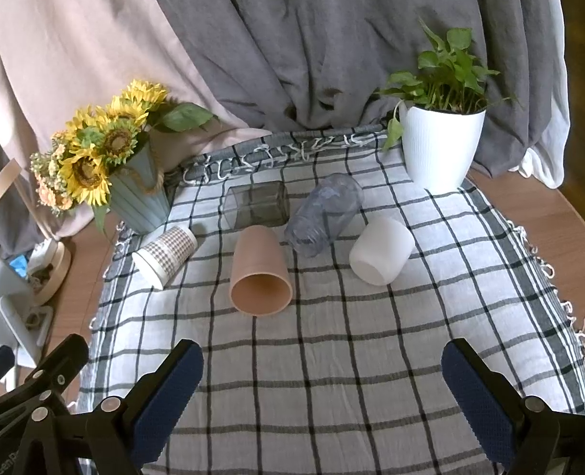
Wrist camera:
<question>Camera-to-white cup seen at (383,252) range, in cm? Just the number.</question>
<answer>32.8</answer>
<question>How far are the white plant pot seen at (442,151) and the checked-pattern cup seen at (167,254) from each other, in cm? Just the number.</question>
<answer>44.3</answer>
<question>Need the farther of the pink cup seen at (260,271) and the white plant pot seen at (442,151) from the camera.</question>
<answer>white plant pot</answer>
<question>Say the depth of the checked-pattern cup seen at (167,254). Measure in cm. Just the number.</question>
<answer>41.9</answer>
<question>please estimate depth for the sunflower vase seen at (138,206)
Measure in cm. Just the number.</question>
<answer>49.5</answer>
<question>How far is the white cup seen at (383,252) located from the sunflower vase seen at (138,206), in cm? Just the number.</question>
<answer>43.2</answer>
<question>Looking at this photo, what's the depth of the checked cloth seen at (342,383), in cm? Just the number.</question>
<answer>28.7</answer>
